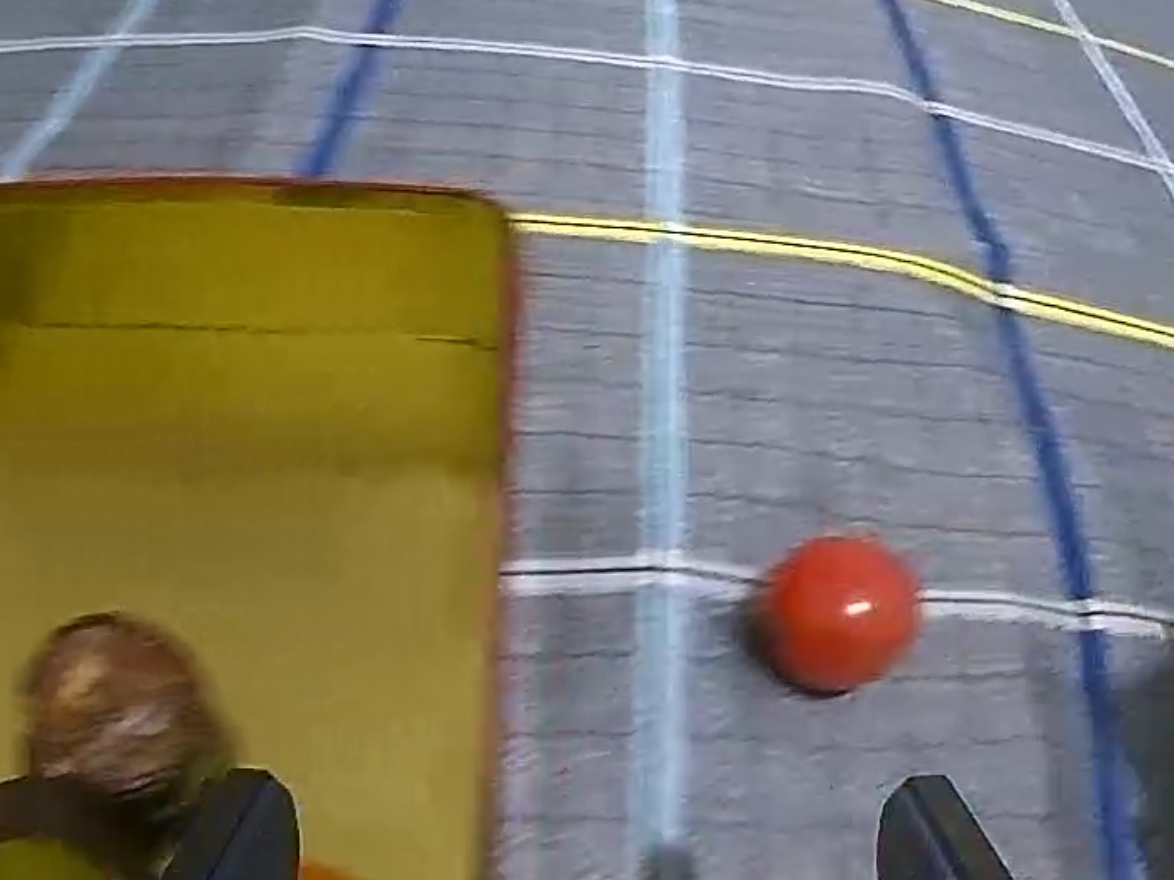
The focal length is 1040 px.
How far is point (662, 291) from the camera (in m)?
0.27
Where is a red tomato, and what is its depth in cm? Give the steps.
Location: (836, 616)
Endpoints: (779, 672), (896, 555)
Apparent size = sqrt((896 - 779)^2 + (672 - 555)^2) = 165 px
Actual size ≈ 3.3 cm
Depth = focal length * actual size / apparent size = 1040 * 3.3 / 165 = 20.8 cm
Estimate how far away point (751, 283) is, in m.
0.28
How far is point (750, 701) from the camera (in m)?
0.21
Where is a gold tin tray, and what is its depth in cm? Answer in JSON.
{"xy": [9, 410], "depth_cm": 23.1}
